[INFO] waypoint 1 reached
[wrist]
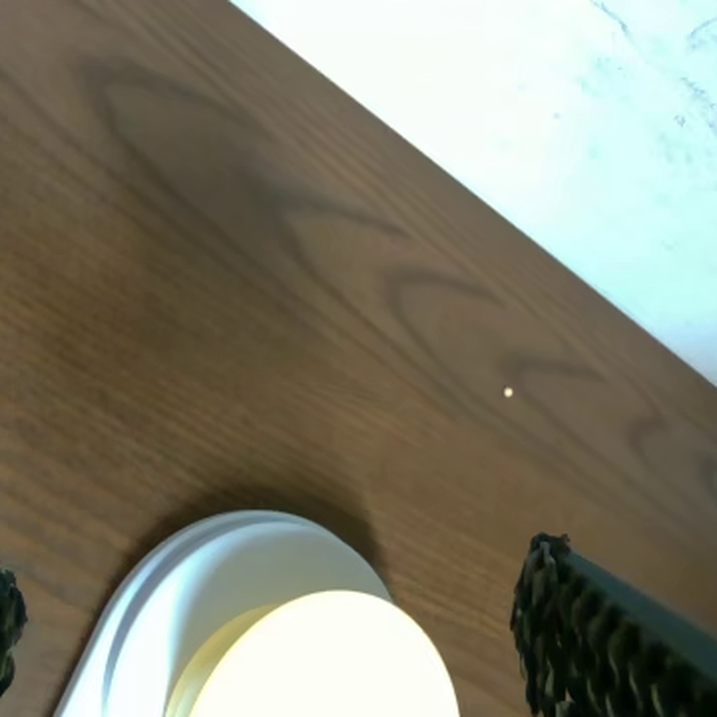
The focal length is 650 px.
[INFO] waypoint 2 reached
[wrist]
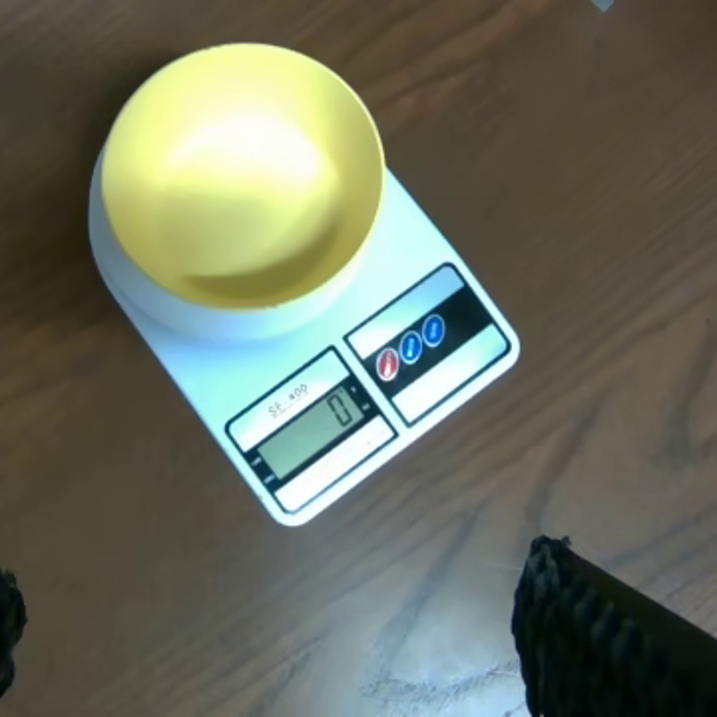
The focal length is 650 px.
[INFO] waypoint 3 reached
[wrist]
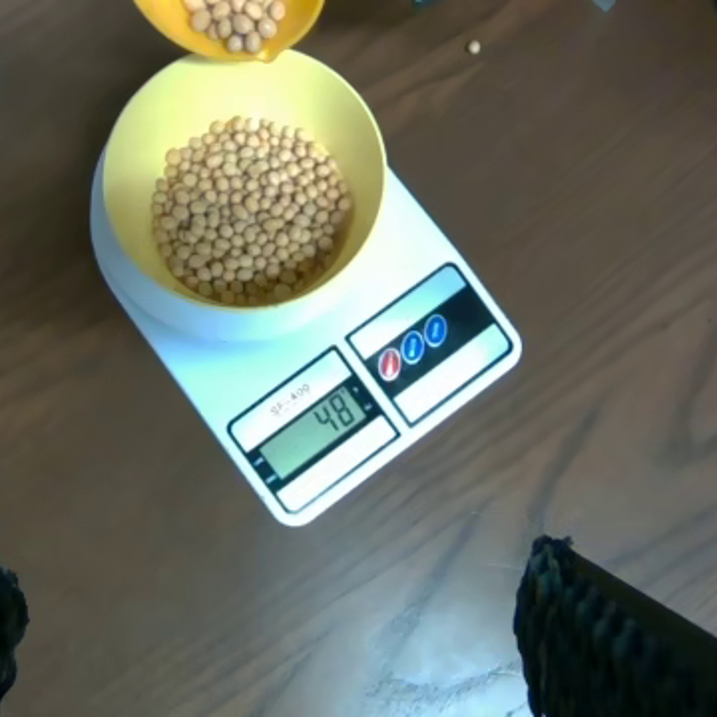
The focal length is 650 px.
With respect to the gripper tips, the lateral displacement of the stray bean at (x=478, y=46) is 120 mm right.
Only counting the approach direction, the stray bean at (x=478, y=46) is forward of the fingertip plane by 337 mm.
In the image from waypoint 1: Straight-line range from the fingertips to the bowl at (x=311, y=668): 156 mm.
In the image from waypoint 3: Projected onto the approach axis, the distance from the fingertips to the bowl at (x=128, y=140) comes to 224 mm.
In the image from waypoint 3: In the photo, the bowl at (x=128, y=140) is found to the left of the gripper.
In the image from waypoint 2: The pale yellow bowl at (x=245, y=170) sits 254 mm from the gripper's fingertips.
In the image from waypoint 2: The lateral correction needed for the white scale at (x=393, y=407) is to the right.
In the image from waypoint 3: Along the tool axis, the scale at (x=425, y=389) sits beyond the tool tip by 210 mm.
